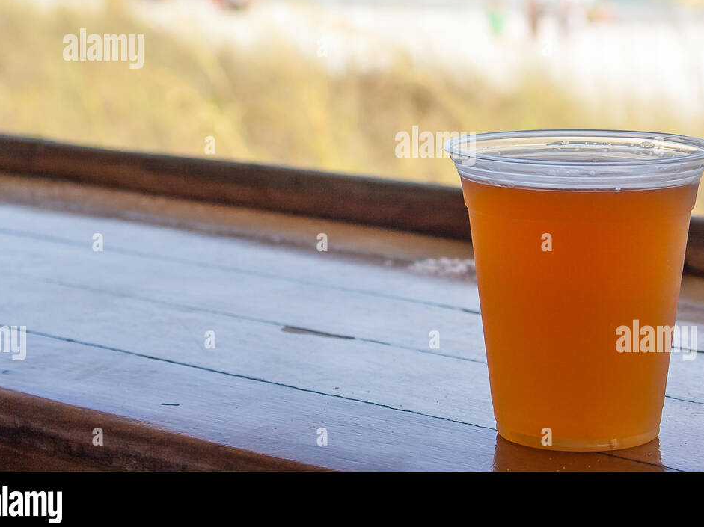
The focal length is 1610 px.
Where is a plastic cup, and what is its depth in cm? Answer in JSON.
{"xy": [580, 276], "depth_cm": 58.7}
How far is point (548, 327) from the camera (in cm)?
59.3
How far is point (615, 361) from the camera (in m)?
0.593
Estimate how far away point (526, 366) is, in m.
0.600
